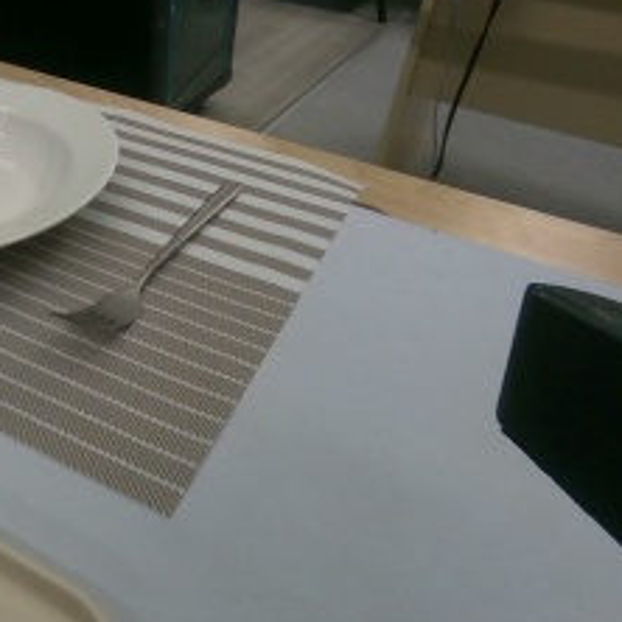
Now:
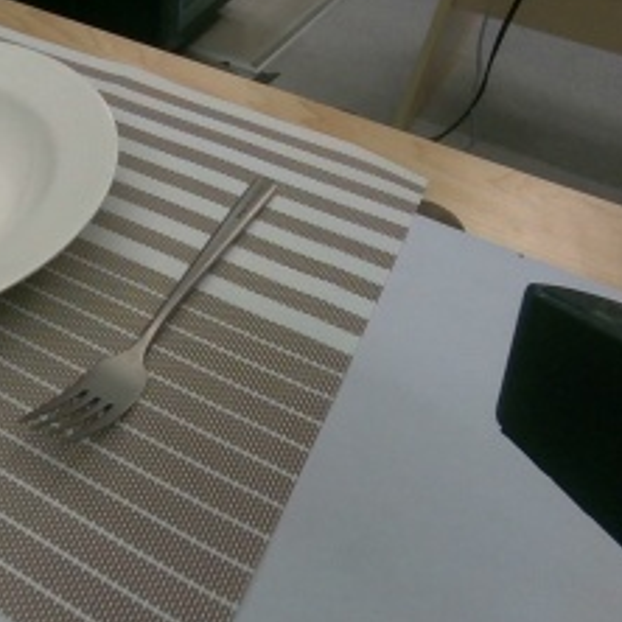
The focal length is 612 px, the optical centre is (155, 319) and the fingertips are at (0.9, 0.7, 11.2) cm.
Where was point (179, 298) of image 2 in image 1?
[165, 257]
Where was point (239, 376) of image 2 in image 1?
[213, 306]
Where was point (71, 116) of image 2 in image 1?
[80, 132]
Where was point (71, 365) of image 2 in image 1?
[80, 298]
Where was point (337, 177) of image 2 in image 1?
[290, 182]
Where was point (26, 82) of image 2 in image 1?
[48, 111]
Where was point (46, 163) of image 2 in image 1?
[63, 164]
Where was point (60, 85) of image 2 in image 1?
[72, 112]
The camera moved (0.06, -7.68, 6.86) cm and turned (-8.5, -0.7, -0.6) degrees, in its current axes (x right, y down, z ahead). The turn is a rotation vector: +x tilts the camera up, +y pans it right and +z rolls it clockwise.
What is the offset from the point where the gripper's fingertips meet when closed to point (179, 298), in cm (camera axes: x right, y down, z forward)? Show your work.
In image 1: (165, 257)
Lens distortion: small
Without the rotation = (165, 257) rotated by (8.5, 0.7, 0.6) degrees = (174, 163)
Shift in y = 163 - 298 = -135 px
Pixels from centre = 163 - 319 = -156 px
Depth = (focal length * move down - pixels from centre * move ahead) / shift = (612 * (-7.68) - (-156) * 6.86) / (-135) = (-4700.16 - (-1070.16)) / (-135) = -3630 / (-135) = 26.9 cm
Right of the camera = (x - centre x) * depth / focal length = (179 - 155) * 26.9 / 612 = 1.1 cm
Down from the camera = (y - centre y) * depth / focal length = (298 - 319) * 26.9 / 612 = -0.9 cm
Offset = (right, down, depth) - fingertips = (1.1, -0.9, 26.9) - (0.9, 0.7, 11.2) = (0.2, -1.6, 15.7) cm
Is that point where the fingertips would close? no
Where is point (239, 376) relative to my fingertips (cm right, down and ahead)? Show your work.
In image 1: (213, 306)
Lens distortion: small
Without the rotation = (213, 306) rotated by (8.5, 0.7, 0.6) degrees = (222, 215)
Shift in y = 215 - 376 = -161 px
Pixels from centre = 215 - 319 = -104 px
Depth = (focal length * move down - pixels from centre * move ahead) / shift = (612 * (-7.68) - (-104) * 6.86) / (-161) = (-4700.16 - (-713.44)) / (-161) = -3986.72 / (-161) = 24.8 cm
Right of the camera = (x - centre x) * depth / focal length = (239 - 155) * 24.8 / 612 = 3.4 cm
Down from the camera = (y - centre y) * depth / focal length = (376 - 319) * 24.8 / 612 = 2.3 cm
Offset = (right, down, depth) - fingertips = (3.4, 2.3, 24.8) - (0.9, 0.7, 11.2) = (2.5, 1.6, 13.6) cm
Is that point where the fingertips would close? no
